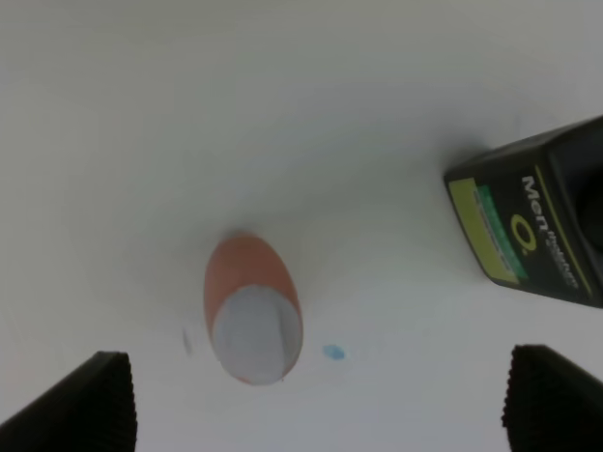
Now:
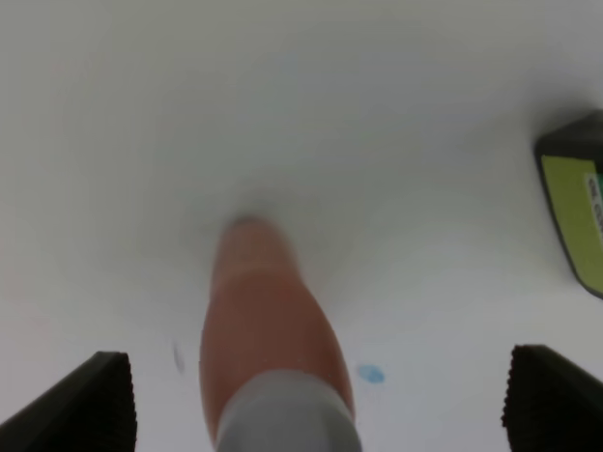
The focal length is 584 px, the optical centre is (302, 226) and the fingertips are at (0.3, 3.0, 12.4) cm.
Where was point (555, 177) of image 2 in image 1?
[456, 195]
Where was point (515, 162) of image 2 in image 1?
[431, 189]
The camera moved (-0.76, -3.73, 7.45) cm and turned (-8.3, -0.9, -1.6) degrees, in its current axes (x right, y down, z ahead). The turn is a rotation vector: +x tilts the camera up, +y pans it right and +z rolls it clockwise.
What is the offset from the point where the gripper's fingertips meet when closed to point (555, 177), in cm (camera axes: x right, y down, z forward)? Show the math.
Same point in image 1: (456, 195)
Lens distortion: small
Corrected for the turn = (456, 195) rotated by (8.3, 0.9, 1.6) degrees = (471, 113)
Parallax in x = 471 - 555 = -84 px
Pixels from centre = 471 - 302 = 169 px
Depth = (focal length * move right - pixels from centre * move ahead) / parallax = (584 * (-0.76) - 169 * 7.45) / (-84) = (-443.84 - 1259.05) / (-84) = -1702.89 / (-84) = 20.3 cm
Right of the camera: about 8.6 cm
Down from the camera: about -1.7 cm
From the fingertips = (right, down, depth) - fingertips = (8.6, -1.7, 20.3) - (0.3, 3.0, 12.4) = (8.3, -4.7, 7.9) cm
Between the fingers? no
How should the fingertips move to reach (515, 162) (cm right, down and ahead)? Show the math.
Same point in image 1: (431, 189)
Lens distortion: small
Corrected for the turn = (431, 189) rotated by (8.3, 0.9, 1.6) degrees = (446, 106)
Parallax in x = 446 - 515 = -69 px
Pixels from centre = 446 - 302 = 144 px
Depth = (focal length * move right - pixels from centre * move ahead) / parallax = (584 * (-0.76) - 144 * 7.45) / (-69) = (-443.84 - 1072.8) / (-69) = -1516.64 / (-69) = 22.0 cm
Right of the camera = (x - centre x) * depth / focal length = (515 - 302) * 22.0 / 584 = 8.0 cm
Down from the camera = (y - centre y) * depth / focal length = (162 - 226) * 22.0 / 584 = -2.4 cm
From the fingertips = (right, down, depth) - fingertips = (8.0, -2.4, 22.0) - (0.3, 3.0, 12.4) = (7.7, -5.4, 9.6) cm
Between the fingers? no
